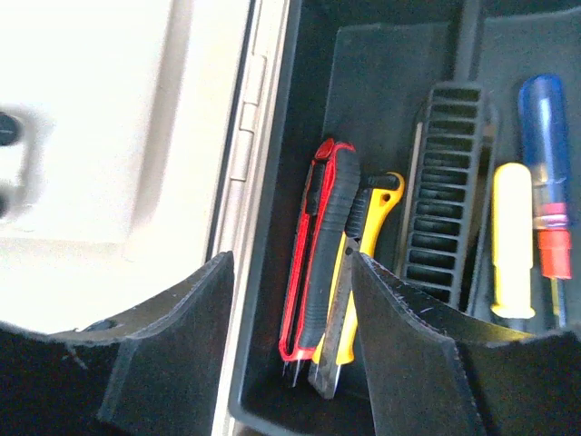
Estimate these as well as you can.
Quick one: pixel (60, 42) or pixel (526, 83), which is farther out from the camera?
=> Pixel (526, 83) is further.
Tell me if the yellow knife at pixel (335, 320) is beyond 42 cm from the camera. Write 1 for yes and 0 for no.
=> 0
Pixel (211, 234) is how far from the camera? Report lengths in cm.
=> It's 21.7 cm away.
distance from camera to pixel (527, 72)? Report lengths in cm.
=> Pixel (527, 72) sits about 20.2 cm away.
